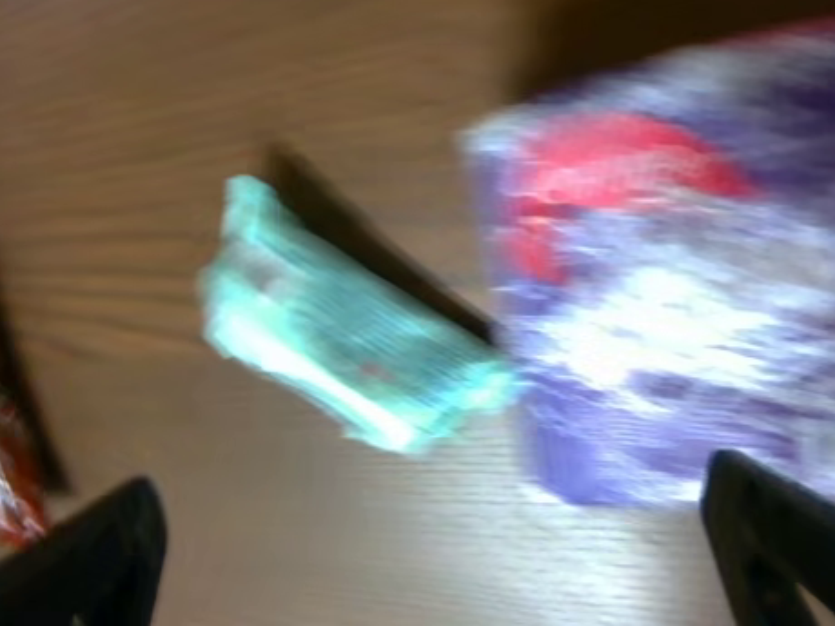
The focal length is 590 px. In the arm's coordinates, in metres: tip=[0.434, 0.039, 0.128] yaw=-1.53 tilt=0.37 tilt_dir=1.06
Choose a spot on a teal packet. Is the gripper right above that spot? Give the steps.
Teal packet: at (314, 323)
Where the gripper would land: (533, 308)
Gap right in the image ≈ -0.077 m
Gap up in the image ≈ -0.006 m
Image right, in the arm's axes = (cos(yaw), sin(yaw)) = (cos(-1.53), sin(-1.53)) = (0.041, -0.999)
Image up, in the arm's axes = (-sin(yaw), cos(yaw)) = (0.999, 0.041)
Move = gap right * image right + gap up * image up = -0.077 * (0.041, -0.999) + (-0.006) * (0.999, 0.041) = (-0.009, 0.077) m
Target = tip + move = (0.434, 0.039) + (-0.009, 0.077) = (0.425, 0.116) m
Distance to move = sqrt((-0.009)^2 + 0.077^2) = 0.078 m
Lined up (within 0.02 m)? 0.078 >= 0.02, so no
